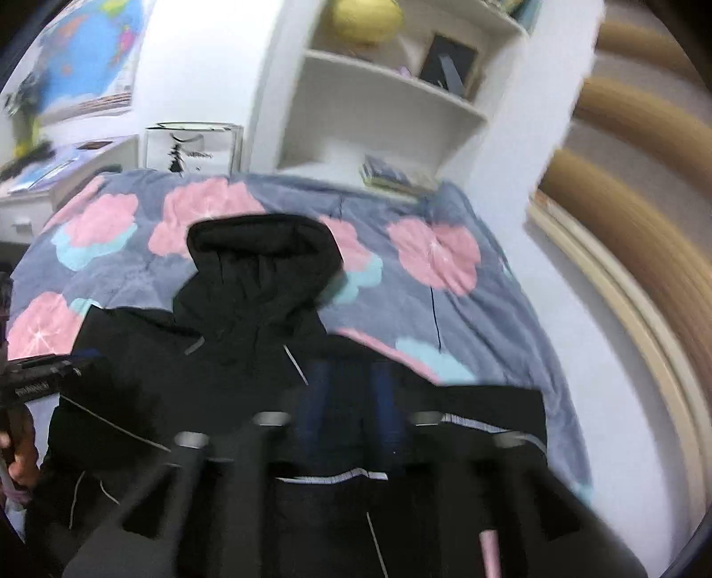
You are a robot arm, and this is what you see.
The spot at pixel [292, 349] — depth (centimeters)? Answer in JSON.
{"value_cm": 34.2}
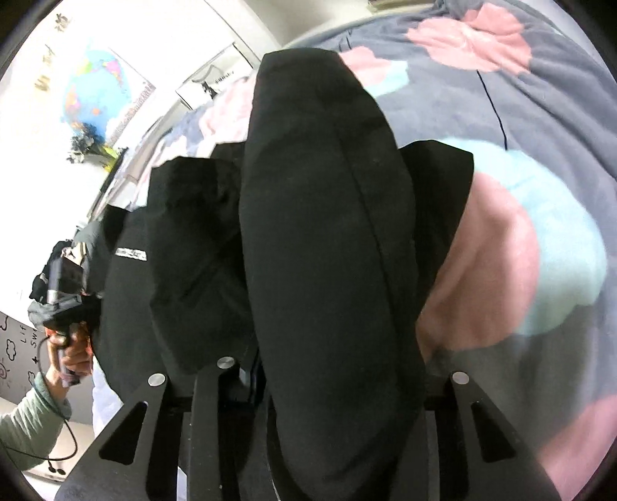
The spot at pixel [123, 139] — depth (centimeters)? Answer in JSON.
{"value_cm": 103.6}
